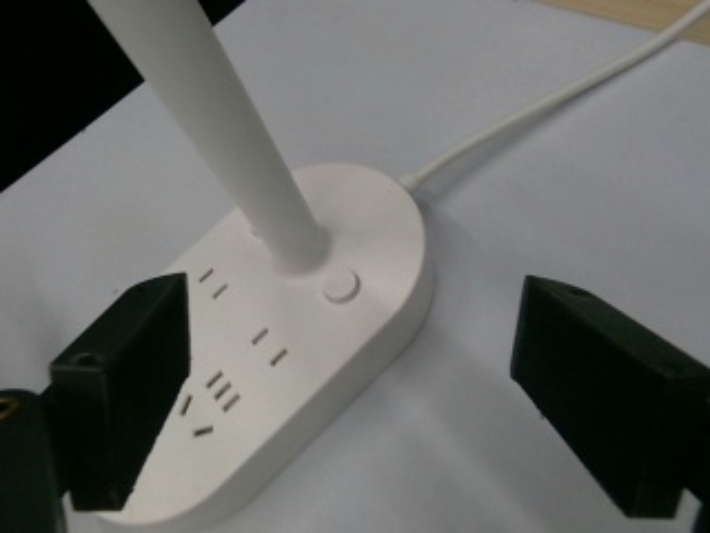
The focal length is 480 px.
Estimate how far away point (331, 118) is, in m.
0.293
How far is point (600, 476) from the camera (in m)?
0.076
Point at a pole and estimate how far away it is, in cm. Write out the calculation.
Position in the image: (222, 123)
Edge pixels: (192, 141), (250, 99)
Size in pixels = √((250 - 192)² + (141 - 99)²) = 72 px
Real size ≈ 2.0 cm
Depth = focal length · real size / size in pixels = 480 · 2.0 / 72 = 13.3 cm
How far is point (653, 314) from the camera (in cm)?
17.3
